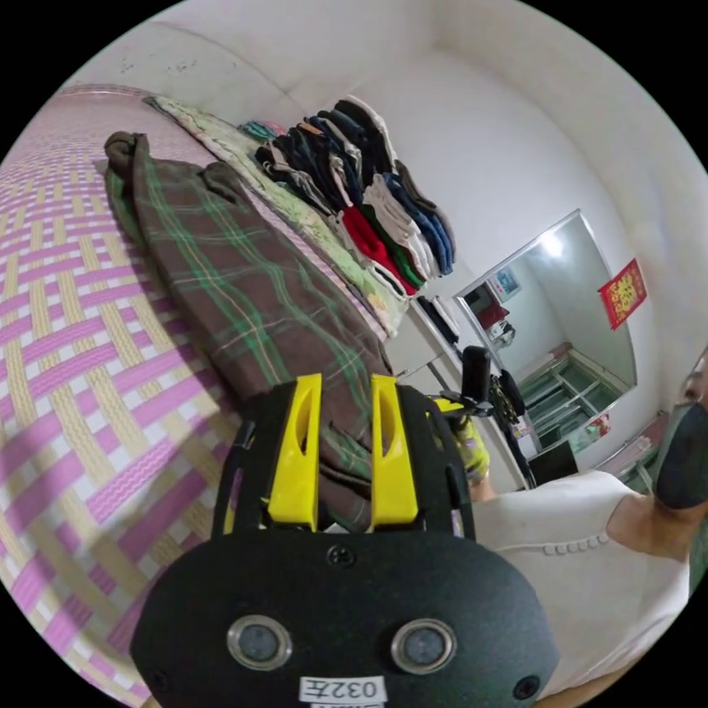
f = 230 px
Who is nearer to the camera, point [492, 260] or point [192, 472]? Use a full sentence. In this photo, of point [492, 260] and point [192, 472], the one closer to the camera is point [192, 472].
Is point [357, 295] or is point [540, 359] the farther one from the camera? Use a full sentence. Between point [540, 359] and point [357, 295], the one that lies farther from the camera is point [540, 359].
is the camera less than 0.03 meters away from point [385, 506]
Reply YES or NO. NO
